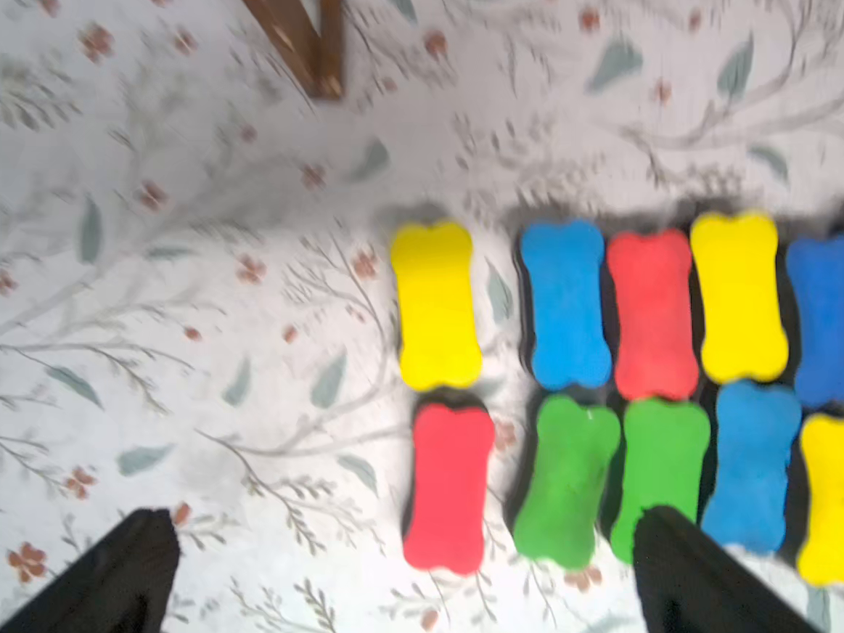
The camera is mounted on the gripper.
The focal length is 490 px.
need to line the fingers up with the blue eraser located at (757, 411), which way, left or right? right
From the tips of the fingers, how far is it to the yellow eraser located at (432, 251)? (Unit: millimeters) roughly 142 millimetres
From the tips of the fingers, how far is it to the red eraser located at (452, 435)? (Unit: millimeters) roughly 135 millimetres
What's the distance from my viewpoint to the blue eraser located at (757, 411)? (Unit: millimeters) roughly 222 millimetres
